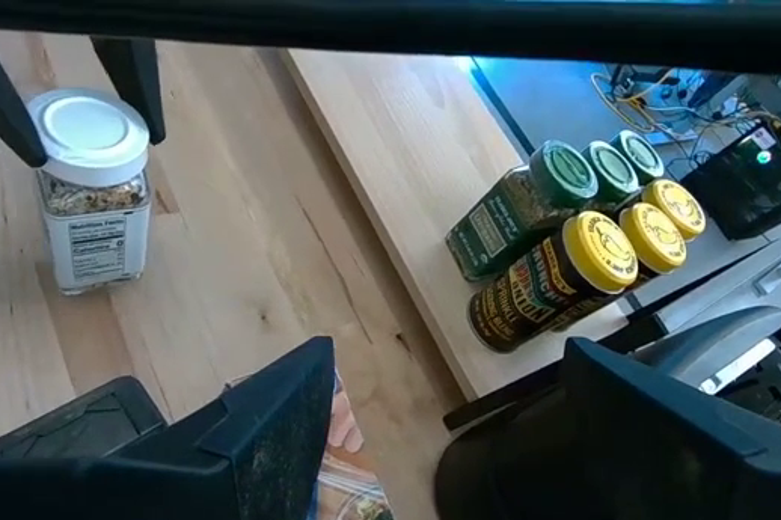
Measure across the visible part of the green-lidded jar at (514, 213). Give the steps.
Actual size ≈ 11.3 cm
Endpoints: (455, 261), (584, 159)
Size in the image = √((584 - 455)² + (261 - 159)²) = 164 px
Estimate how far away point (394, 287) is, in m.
0.389
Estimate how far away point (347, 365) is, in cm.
33.6
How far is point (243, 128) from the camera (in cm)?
39.6
